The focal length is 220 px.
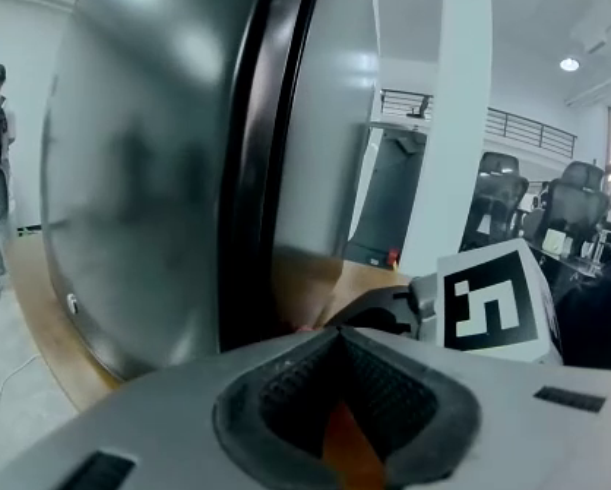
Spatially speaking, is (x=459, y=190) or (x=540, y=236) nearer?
(x=459, y=190)

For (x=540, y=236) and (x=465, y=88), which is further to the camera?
(x=540, y=236)

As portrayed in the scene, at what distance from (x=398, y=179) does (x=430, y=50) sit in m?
5.54

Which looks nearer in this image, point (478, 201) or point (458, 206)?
point (458, 206)

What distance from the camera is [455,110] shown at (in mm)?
637

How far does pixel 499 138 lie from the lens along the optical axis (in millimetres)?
4317

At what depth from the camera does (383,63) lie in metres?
4.55

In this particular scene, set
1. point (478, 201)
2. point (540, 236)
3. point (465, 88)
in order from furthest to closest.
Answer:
point (478, 201)
point (540, 236)
point (465, 88)

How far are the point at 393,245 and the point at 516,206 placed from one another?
3.915ft

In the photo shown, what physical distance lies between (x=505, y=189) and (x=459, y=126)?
1.19 meters

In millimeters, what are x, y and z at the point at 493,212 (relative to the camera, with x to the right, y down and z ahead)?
(1553, -236, 1437)

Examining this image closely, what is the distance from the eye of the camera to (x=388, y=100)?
209.23 inches

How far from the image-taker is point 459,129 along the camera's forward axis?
0.65 m

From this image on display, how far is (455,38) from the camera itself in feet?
1.77

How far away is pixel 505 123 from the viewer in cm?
410.1

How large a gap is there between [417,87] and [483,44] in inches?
239.15

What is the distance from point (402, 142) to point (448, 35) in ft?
2.08

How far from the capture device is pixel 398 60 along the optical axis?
172.89 inches

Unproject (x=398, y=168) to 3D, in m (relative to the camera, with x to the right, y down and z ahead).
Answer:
(0.548, -0.450, 1.185)

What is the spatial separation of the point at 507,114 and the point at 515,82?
1.00 meters

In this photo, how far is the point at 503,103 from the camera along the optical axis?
150.70 inches

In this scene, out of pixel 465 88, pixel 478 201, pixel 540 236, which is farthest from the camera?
pixel 478 201

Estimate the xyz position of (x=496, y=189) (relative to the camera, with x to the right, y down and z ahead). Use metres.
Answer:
(1.524, -0.418, 1.350)
